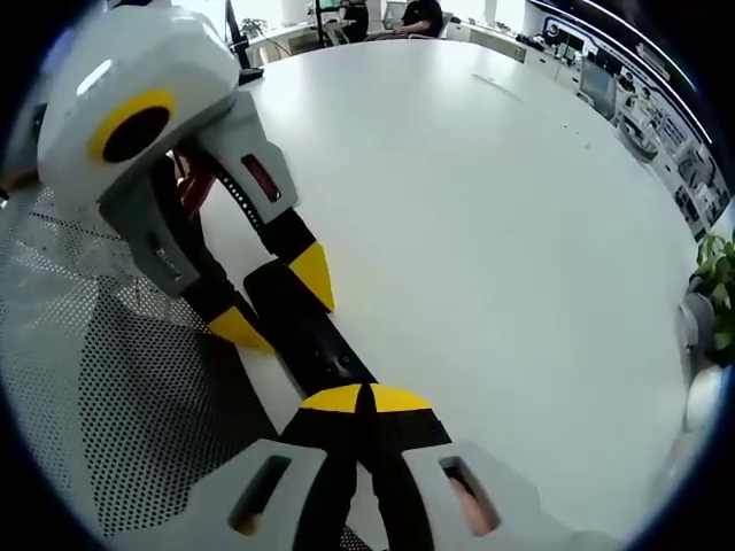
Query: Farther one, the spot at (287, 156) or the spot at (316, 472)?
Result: The spot at (287, 156), it's more distant.
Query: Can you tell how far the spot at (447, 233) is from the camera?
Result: Around 7.2 inches.
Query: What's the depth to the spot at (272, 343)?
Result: I'd say 5.8 inches.
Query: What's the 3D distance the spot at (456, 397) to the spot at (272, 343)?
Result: About 4.9 inches apart.
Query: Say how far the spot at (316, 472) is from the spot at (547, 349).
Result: It comes to 6.9 inches.
